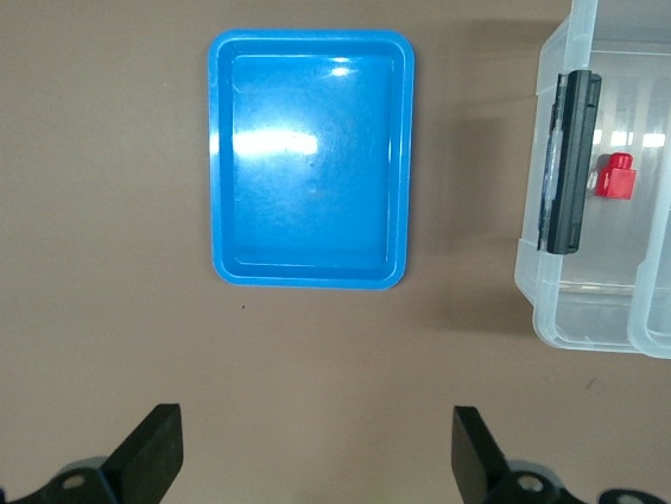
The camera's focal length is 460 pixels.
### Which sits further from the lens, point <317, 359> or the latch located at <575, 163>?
The more distant is point <317, 359>.

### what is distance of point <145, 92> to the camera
Roughly 63.5 cm.

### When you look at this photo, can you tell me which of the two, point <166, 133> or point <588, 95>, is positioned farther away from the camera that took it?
Point <166, 133> is deeper.

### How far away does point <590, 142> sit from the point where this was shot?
45.2 cm, roughly.

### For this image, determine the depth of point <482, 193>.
Around 62.8 cm.

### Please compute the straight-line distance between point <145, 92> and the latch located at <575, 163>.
approx 54.7 cm

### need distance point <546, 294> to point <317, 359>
roughly 34.4 cm

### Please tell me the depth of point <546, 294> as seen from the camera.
Close to 47.5 cm.

